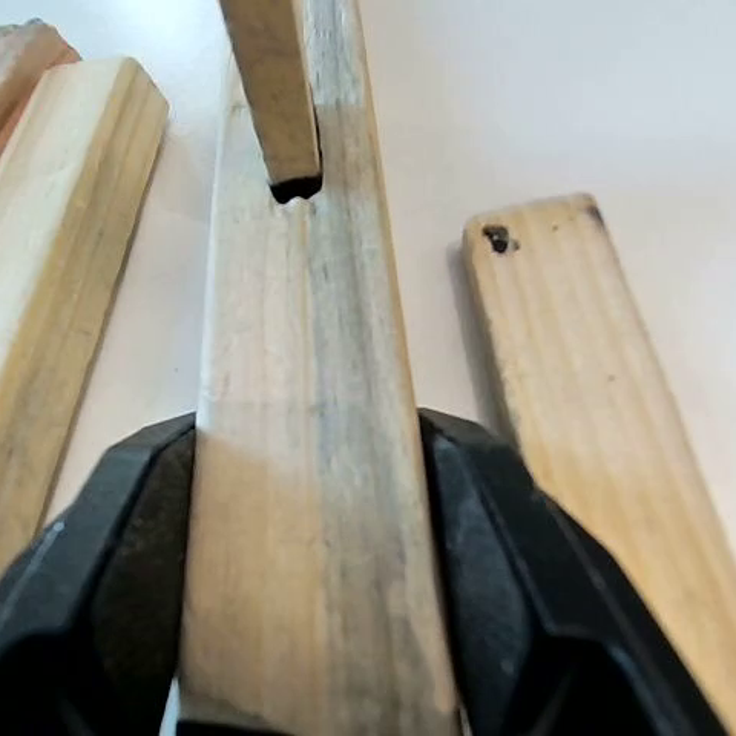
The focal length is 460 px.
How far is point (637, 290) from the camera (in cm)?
11.0
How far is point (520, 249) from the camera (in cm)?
10.7
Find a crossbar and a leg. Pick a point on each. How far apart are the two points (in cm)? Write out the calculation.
Crossbar: pixel (267, 75), depth ≈ 8.4 cm
Leg: pixel (307, 505), depth ≈ 7.7 cm
Offset across the image ≈ 7.6 cm
Depth offset = 8.4 - 7.7 = 0.7 cm
Total distance = √(offset across the image² + depth offset²) = √(7.6² + 0.7²) = 7.6 cm
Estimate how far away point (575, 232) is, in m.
0.11
